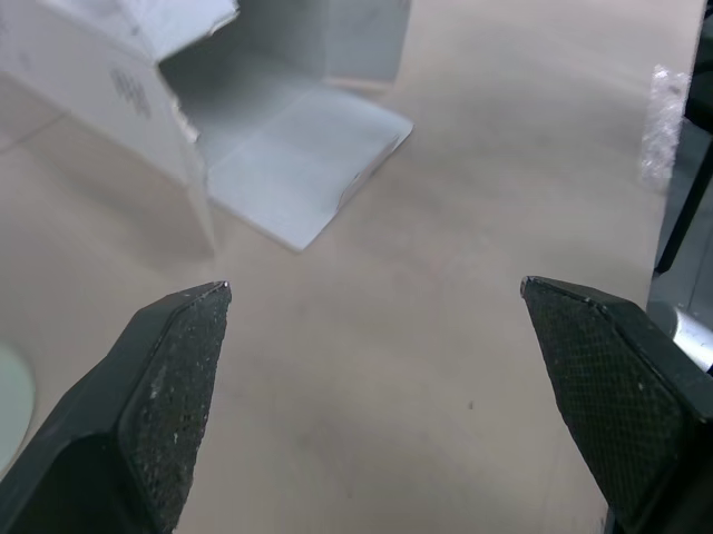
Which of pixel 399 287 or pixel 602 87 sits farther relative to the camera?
pixel 602 87

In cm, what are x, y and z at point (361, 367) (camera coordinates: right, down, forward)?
(0.1, 4.9, 20.9)

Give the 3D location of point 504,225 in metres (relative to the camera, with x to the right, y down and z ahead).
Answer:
(0.093, -0.026, 0.278)

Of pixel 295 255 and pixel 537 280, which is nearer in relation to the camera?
pixel 537 280

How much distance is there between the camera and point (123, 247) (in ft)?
0.769

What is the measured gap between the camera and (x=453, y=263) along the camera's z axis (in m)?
0.255

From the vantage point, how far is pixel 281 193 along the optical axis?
272 millimetres

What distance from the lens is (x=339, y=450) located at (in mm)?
181

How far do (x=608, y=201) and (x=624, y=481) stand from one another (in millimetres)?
285

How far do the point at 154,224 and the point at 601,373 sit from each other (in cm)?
23.7

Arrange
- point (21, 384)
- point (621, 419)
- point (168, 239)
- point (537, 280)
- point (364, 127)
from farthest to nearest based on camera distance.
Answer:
point (364, 127) > point (168, 239) > point (21, 384) > point (537, 280) > point (621, 419)

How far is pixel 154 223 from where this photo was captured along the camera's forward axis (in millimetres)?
246

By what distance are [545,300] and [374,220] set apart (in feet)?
0.594

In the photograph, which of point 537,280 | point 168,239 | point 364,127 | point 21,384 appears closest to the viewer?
point 537,280

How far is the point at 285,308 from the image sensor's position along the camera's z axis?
0.225 m

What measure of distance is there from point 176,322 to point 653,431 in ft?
0.245

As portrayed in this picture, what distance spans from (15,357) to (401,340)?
0.179 meters

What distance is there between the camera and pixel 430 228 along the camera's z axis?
10.58 inches

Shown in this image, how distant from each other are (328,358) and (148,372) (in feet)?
0.499

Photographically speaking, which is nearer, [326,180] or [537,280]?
[537,280]

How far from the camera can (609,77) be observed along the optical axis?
40.9 centimetres

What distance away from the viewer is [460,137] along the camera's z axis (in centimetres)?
32.6

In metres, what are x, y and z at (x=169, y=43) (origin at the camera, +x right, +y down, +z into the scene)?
(-0.088, -0.103, 0.201)
